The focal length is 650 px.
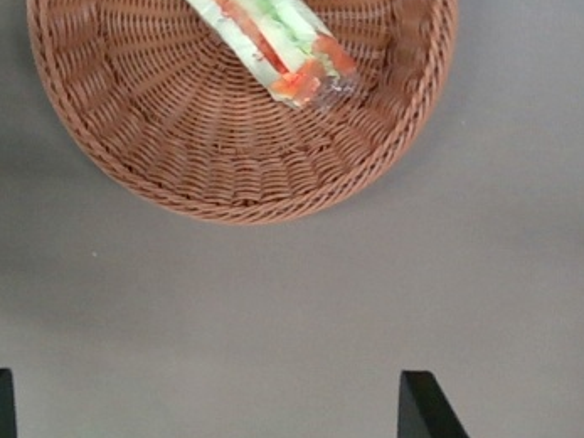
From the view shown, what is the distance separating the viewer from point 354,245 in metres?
0.554

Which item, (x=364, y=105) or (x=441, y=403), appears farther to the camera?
(x=364, y=105)

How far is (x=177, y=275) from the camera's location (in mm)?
572

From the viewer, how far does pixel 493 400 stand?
0.609 m

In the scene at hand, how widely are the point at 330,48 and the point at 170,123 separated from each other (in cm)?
16.9

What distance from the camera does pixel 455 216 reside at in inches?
21.30

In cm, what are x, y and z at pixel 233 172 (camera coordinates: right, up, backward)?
(-4.6, 3.7, -50.9)

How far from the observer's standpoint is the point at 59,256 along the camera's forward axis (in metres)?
0.570

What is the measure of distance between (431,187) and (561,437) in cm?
27.5

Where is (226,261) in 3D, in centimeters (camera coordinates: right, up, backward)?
(-5.7, -3.6, -56.5)

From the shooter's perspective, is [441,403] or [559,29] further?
[559,29]

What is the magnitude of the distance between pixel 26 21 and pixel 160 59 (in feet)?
0.368

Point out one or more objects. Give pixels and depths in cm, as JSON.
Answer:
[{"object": "sandwich", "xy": [260, 36], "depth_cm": 38.2}]

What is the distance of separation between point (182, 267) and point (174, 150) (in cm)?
11.2

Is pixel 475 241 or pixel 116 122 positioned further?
pixel 475 241

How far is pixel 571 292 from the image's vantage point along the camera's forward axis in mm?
563

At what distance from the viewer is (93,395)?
62.6cm

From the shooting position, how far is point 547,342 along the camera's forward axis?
583 millimetres
